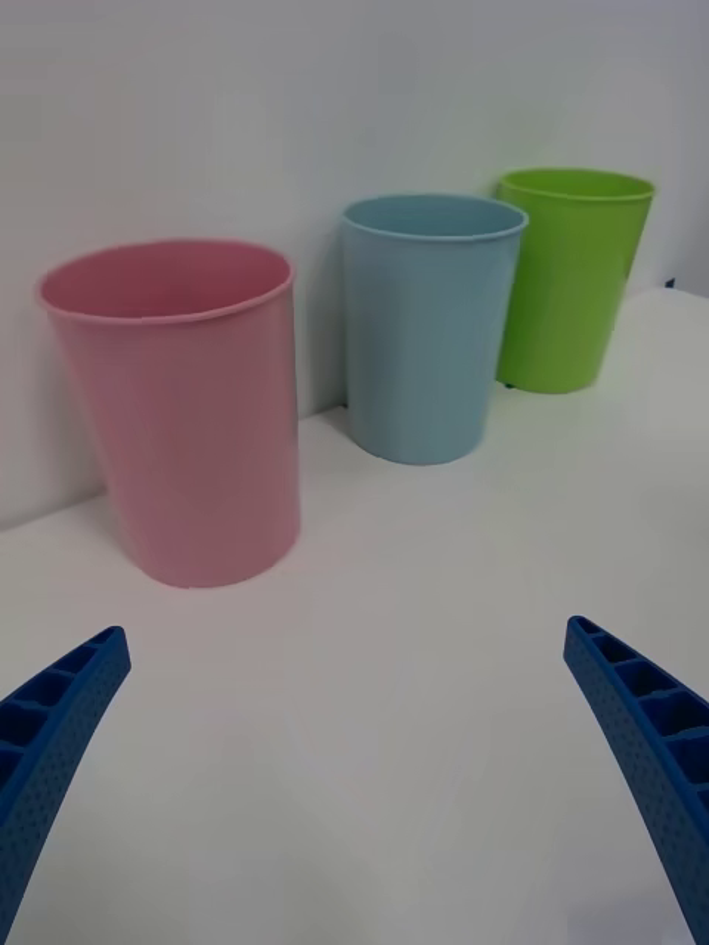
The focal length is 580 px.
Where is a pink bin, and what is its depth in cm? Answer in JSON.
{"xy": [185, 412], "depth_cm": 35.8}
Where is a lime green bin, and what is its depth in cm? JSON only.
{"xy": [567, 279], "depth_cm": 61.9}
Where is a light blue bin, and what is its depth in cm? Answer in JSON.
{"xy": [429, 332], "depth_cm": 49.8}
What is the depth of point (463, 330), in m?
0.500
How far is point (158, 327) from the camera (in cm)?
32.0
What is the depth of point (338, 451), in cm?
60.6
